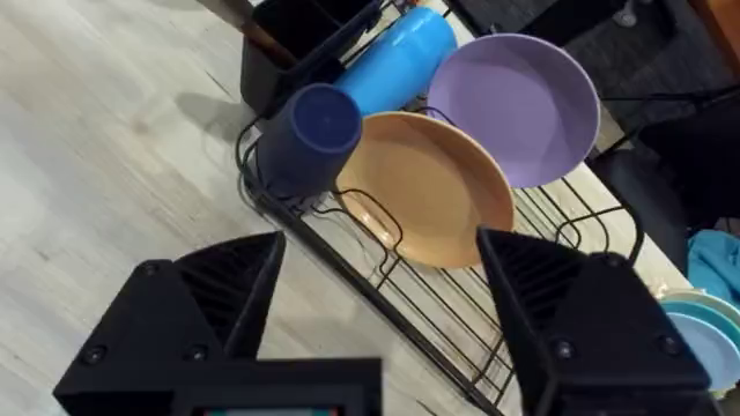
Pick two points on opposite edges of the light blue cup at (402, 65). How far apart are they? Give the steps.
True size ≈ 7.1 cm
Endpoints: (377, 38), (425, 90)
Size in pixels = √((425 − 377)² + (90 − 38)²) = 71 px
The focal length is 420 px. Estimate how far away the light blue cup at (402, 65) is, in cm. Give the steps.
Distance from the camera = focal length × true size ÷ size in pixels = 420 × 7.1 ÷ 71 = 42.0 cm
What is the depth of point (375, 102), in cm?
40.8
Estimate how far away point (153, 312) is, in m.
0.12
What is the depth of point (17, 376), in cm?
31.6
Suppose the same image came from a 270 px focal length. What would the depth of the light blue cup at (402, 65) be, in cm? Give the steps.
Distance from the camera = focal length × true size ÷ size in pixels = 270 × 7.1 ÷ 71 = 27.0 cm
